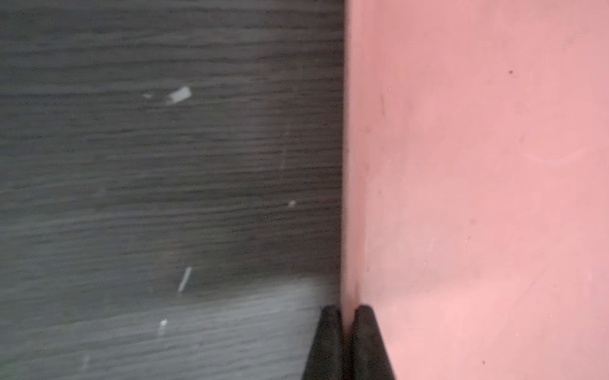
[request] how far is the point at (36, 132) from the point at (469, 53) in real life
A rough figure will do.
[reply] Measured point to point, the point at (469, 53) and the point at (36, 132) are 0.13 m apart.
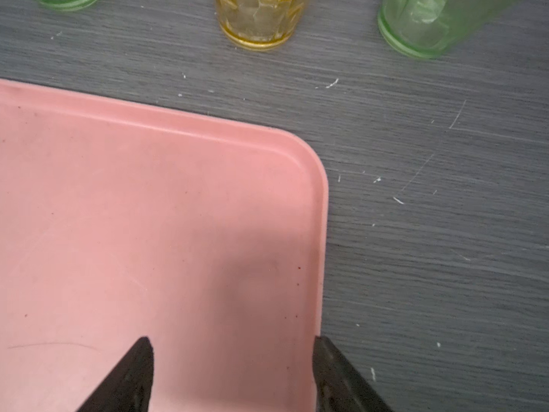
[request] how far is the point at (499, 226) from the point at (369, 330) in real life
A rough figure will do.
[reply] Measured point to point, the point at (369, 330) and the point at (499, 226) are 0.11 m apart.
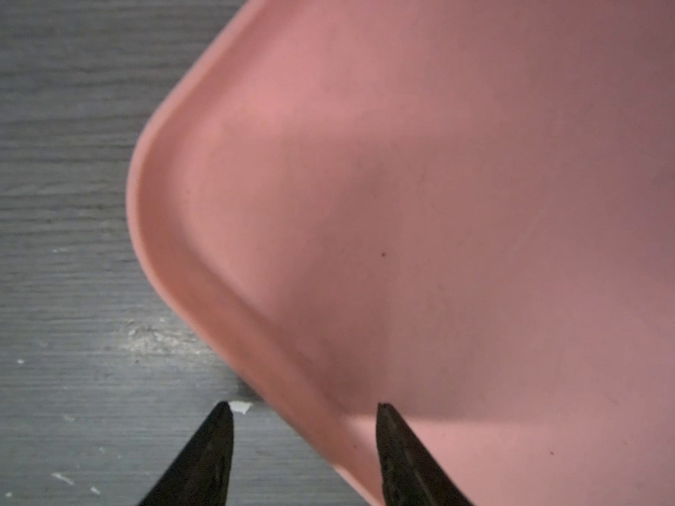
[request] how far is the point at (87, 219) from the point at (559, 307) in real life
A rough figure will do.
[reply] Measured point to point, the point at (559, 307) and the point at (87, 219) are 0.15 m apart.
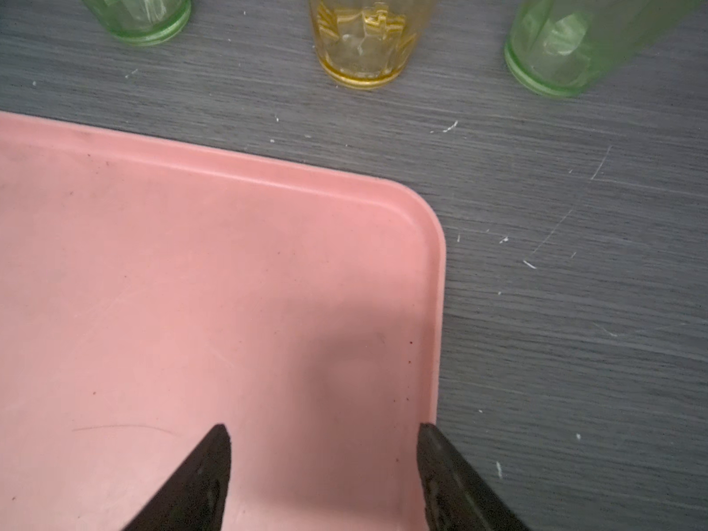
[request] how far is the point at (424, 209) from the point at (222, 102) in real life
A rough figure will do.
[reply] Measured point to point, the point at (222, 102) and the point at (424, 209) are 0.14 m apart.
